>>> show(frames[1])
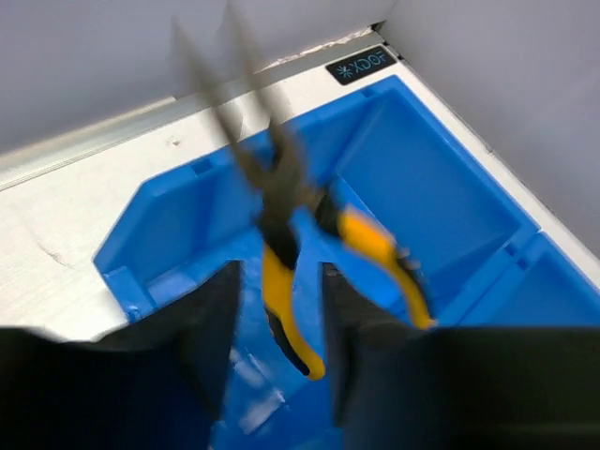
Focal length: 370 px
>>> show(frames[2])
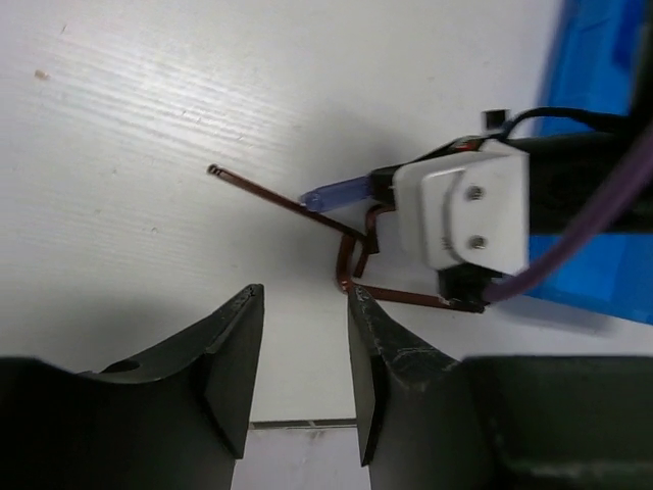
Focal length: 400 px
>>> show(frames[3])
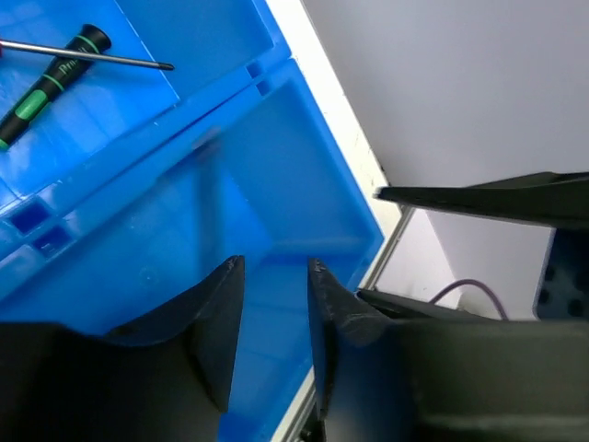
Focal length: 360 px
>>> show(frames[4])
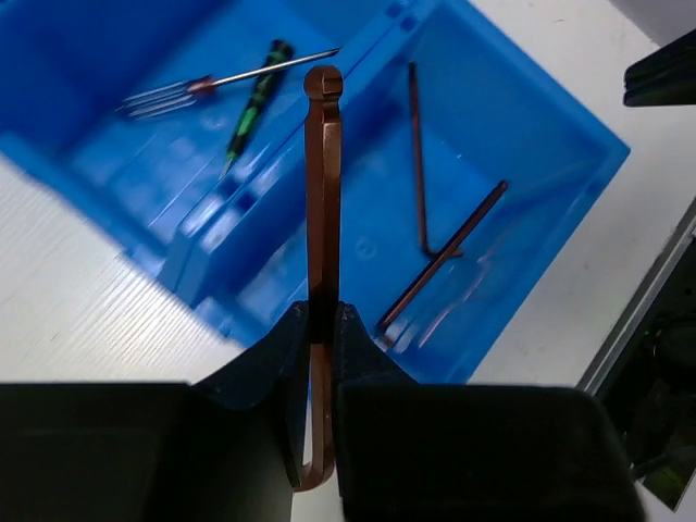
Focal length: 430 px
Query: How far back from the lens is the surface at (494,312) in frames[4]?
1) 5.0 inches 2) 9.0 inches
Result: 2
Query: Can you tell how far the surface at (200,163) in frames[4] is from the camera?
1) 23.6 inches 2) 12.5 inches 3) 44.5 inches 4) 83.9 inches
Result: 2
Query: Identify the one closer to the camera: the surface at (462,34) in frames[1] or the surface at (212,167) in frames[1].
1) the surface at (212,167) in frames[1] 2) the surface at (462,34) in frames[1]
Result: 1
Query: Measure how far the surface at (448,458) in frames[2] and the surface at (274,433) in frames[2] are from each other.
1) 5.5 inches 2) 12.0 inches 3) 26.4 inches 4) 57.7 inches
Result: 2
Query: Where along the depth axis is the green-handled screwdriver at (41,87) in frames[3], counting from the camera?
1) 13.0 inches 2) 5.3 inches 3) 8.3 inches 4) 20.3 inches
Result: 3
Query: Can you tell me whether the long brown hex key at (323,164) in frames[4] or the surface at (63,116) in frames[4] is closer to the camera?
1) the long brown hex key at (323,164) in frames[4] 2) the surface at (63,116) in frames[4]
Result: 1
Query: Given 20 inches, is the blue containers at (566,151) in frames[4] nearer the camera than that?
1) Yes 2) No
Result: 1
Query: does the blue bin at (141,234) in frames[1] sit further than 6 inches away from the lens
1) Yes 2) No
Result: 1
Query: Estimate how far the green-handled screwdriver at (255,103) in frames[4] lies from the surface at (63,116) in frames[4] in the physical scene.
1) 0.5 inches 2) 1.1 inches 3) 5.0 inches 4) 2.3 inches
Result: 3
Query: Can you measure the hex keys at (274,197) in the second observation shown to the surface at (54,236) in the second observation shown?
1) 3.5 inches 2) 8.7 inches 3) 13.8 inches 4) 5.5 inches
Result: 4
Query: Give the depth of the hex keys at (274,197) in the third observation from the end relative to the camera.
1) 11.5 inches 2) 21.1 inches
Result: 1
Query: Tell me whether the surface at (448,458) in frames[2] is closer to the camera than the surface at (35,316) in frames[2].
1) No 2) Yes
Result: 2
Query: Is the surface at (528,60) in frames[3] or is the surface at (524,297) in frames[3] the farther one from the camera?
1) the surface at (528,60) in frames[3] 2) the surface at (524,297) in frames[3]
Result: 2
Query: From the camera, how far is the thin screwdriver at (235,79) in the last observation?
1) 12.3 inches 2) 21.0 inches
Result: 1
